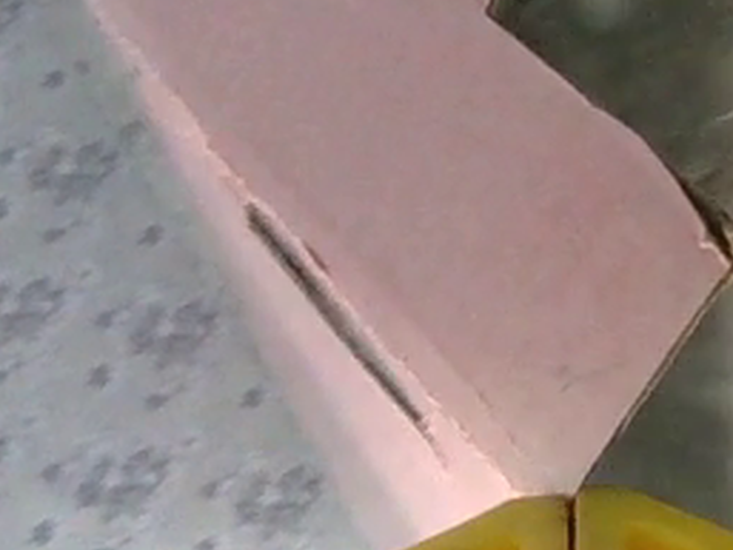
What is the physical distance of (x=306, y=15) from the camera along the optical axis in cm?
13.1

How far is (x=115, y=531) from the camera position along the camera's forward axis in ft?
2.19

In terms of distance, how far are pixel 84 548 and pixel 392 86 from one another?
586 mm

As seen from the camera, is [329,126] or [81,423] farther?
[81,423]

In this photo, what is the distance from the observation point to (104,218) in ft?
2.31

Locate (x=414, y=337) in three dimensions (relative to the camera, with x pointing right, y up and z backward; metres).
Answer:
(0.005, -0.006, -0.118)

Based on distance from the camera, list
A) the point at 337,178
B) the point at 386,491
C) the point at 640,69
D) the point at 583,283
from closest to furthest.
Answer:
the point at 583,283 → the point at 337,178 → the point at 640,69 → the point at 386,491

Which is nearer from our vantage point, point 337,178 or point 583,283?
point 583,283

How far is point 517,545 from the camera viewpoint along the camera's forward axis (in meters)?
0.08

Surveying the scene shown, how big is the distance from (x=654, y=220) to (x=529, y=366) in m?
0.02

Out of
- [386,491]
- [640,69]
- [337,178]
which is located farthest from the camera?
[386,491]

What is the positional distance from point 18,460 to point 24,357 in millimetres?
56

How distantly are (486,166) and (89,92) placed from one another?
0.64m

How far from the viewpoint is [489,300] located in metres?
0.11

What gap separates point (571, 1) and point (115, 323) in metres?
0.57

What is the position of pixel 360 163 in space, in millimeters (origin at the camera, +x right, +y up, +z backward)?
(0, 12, -124)

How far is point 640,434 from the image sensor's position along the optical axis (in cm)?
22.3

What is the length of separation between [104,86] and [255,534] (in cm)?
28.6

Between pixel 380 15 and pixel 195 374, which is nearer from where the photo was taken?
pixel 380 15

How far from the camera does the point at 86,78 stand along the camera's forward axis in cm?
72.1

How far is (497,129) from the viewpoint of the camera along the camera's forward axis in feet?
0.37

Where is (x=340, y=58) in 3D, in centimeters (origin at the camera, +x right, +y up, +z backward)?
(-0.3, 2.5, -12.7)

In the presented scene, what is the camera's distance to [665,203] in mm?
98
